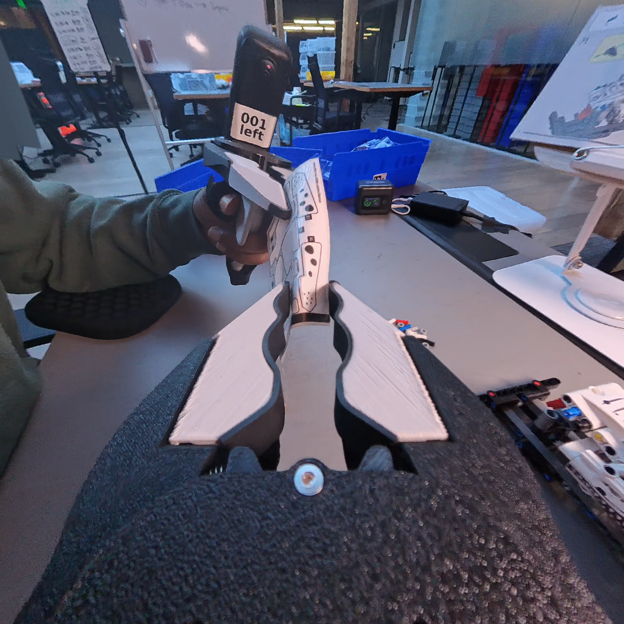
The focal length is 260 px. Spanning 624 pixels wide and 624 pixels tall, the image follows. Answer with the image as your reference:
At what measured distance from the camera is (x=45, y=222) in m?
0.295

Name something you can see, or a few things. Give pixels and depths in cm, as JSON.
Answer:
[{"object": "whiteboard", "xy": [196, 30], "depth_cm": 175.0}, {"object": "sticker sheet", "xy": [305, 236], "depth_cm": 14.2}]

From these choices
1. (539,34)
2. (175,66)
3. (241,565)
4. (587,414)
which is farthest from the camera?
(539,34)

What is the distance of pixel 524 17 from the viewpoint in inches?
125.02

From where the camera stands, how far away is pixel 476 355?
29.0cm

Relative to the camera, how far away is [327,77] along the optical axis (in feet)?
14.602

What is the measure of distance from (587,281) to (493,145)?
5038 millimetres

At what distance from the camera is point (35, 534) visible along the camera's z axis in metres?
0.182

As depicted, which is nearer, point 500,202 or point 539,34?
point 500,202

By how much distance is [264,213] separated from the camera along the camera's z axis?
239mm

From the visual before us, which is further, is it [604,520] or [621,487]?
[604,520]

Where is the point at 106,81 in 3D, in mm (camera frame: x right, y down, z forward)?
(-3756, -4200, 4776)

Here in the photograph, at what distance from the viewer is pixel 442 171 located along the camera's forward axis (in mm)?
3079

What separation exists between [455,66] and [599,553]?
6.126m

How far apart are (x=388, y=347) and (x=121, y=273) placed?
368 mm

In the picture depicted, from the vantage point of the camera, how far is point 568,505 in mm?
190

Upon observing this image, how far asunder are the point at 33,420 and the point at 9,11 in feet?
22.707

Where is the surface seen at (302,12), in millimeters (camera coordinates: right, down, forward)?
(-184, -5578, 4871)
